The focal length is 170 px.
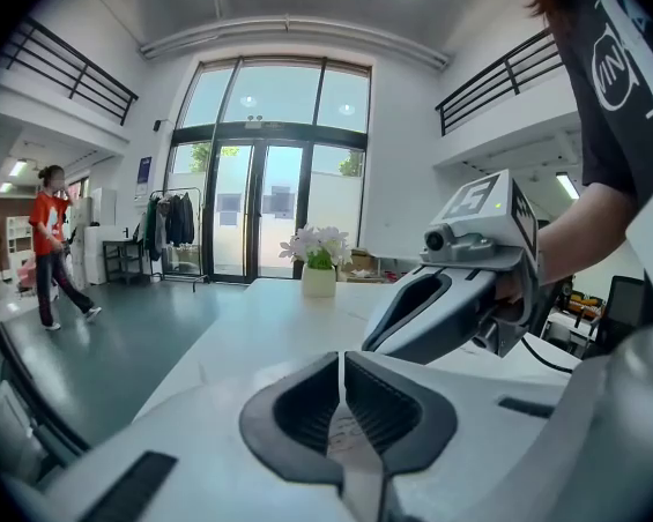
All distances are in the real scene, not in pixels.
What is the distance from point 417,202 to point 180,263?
442.9 cm

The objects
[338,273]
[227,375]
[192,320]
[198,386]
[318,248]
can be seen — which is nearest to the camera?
[198,386]

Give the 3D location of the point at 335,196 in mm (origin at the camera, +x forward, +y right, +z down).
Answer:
(2876, 150, -1094)

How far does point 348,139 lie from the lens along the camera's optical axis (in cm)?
271.5

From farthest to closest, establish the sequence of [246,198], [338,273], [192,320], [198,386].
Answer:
[246,198] > [338,273] > [192,320] > [198,386]

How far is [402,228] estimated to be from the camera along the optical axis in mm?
2722

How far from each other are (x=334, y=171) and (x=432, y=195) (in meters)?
1.78

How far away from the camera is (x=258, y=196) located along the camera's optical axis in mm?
2759

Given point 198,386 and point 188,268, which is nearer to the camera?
point 198,386

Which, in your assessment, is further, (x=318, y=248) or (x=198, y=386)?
(x=318, y=248)

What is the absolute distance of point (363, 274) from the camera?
2.12m

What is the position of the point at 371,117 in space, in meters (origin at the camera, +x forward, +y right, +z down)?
(2.539, 0.755, -2.559)

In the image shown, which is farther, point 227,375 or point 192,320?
point 192,320

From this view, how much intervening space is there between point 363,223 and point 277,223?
1417 millimetres

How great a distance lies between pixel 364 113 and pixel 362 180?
137.2 cm

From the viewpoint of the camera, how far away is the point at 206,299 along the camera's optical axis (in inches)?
84.30

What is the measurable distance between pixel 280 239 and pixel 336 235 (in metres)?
2.61

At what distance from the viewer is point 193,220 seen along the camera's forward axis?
2.54m

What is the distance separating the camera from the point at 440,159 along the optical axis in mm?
2452

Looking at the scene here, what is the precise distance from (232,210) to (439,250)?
3.22 metres

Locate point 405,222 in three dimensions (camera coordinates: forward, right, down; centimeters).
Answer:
(271.2, 130.1, -65.7)

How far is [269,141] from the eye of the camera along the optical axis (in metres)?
2.63

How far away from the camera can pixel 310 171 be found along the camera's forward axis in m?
2.77
